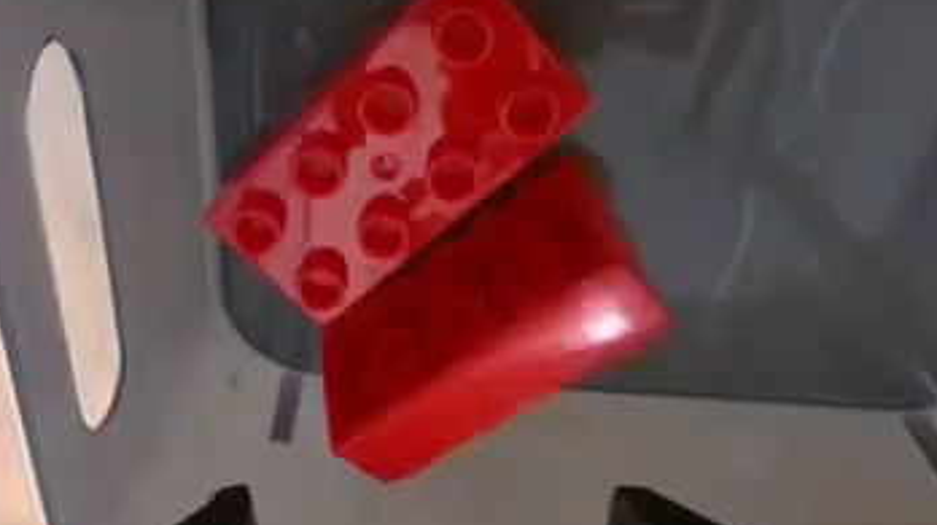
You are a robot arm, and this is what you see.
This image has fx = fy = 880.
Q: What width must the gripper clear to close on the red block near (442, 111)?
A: My estimate is 3.0 cm.
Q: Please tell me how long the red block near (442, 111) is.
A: I'd guess 6.0 cm.
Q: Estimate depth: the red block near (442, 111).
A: Depth: 14.1 cm.
